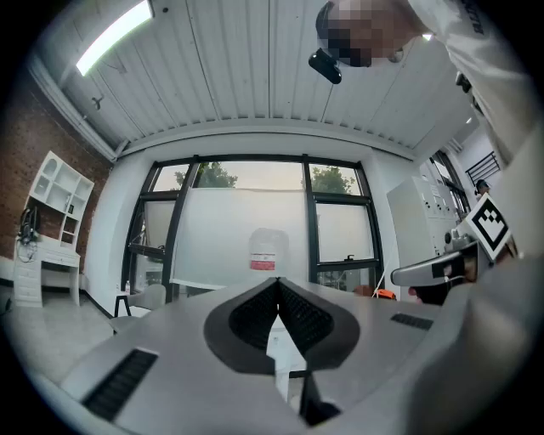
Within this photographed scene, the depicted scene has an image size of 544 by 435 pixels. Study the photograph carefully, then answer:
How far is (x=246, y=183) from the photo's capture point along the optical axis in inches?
66.65

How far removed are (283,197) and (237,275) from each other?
3.502 feet

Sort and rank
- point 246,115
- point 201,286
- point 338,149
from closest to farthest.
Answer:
1. point 201,286
2. point 246,115
3. point 338,149

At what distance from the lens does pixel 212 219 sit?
4.894 feet

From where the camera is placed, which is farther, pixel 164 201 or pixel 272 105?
pixel 164 201

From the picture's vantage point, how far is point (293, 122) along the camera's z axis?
4.877 ft

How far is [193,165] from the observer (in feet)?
5.518

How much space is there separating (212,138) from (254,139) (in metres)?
0.611

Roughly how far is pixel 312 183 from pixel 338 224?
26.18 inches

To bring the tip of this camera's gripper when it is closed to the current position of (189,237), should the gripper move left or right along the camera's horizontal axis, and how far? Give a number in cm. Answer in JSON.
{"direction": "left", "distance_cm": 107.3}

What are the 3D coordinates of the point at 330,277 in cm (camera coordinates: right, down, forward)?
(63.6, 70.0, 131.6)

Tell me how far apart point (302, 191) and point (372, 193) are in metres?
1.010

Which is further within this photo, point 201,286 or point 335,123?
point 335,123

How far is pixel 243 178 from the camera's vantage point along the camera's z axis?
171.6cm

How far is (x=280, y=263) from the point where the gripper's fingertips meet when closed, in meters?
0.692

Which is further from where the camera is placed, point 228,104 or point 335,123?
point 335,123

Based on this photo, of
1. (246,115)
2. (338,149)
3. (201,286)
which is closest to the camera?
(201,286)

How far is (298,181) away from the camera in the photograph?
1.708m

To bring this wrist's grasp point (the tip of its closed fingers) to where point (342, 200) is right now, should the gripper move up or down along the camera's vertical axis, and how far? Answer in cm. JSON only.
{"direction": "up", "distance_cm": 26.2}

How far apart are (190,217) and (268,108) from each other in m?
1.736

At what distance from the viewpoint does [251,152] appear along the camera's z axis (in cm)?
175.7

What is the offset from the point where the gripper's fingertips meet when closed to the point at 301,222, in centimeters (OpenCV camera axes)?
(30.8, 1.6, 137.7)

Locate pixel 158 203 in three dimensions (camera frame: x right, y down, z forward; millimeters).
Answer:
(-1799, -200, 1582)

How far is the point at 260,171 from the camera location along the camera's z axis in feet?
5.785

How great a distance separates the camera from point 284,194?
1.609 metres

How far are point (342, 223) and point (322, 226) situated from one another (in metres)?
0.280

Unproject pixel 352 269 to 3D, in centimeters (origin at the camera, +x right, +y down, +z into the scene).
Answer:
(90.3, 62.3, 129.2)
